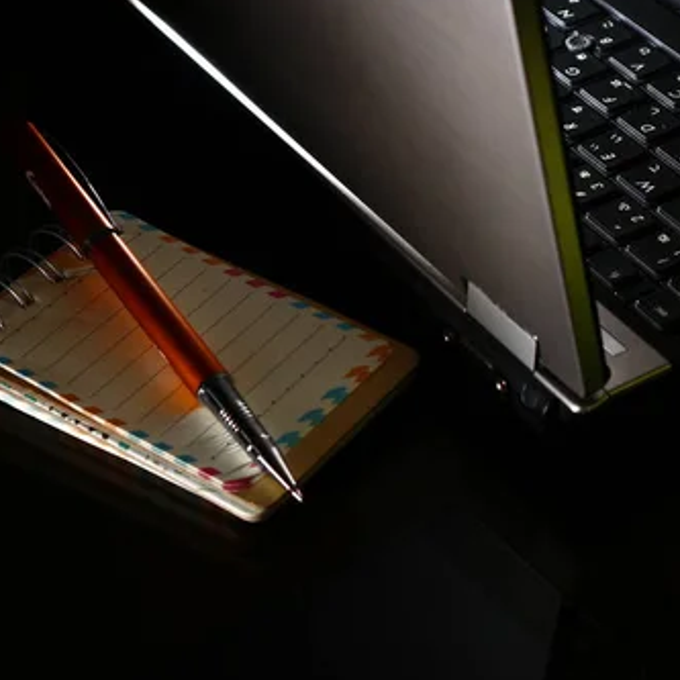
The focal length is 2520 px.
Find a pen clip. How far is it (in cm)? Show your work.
Location: (80, 180)
Edges: (37, 125), (121, 233)
Size in pixels = sqrt((121 - 37)^2 + (233 - 125)^2) = 137 px
Actual size: about 4.0 cm
Depth = focal length * actual size / size in pixels = 2520 * 4.0 / 137 = 73.6 cm
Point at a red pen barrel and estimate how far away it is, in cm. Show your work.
Location: (154, 311)
Edges: (96, 239), (207, 378)
Size in pixels = sqrt((207 - 96)^2 + (378 - 239)^2) = 178 px
Actual size: about 5.0 cm
Depth = focal length * actual size / size in pixels = 2520 * 5.0 / 178 = 70.8 cm
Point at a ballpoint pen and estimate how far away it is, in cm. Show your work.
Location: (143, 299)
Edges: (21, 131), (299, 499)
Size in pixels = sqrt((299 - 21)^2 + (499 - 131)^2) = 461 px
Actual size: about 13.1 cm
Depth = focal length * actual size / size in pixels = 2520 * 13.1 / 461 = 71.6 cm
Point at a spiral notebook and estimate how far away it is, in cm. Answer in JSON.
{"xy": [139, 393], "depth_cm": 70.1}
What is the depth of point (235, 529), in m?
0.676
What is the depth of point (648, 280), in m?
0.689
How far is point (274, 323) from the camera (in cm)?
72.1
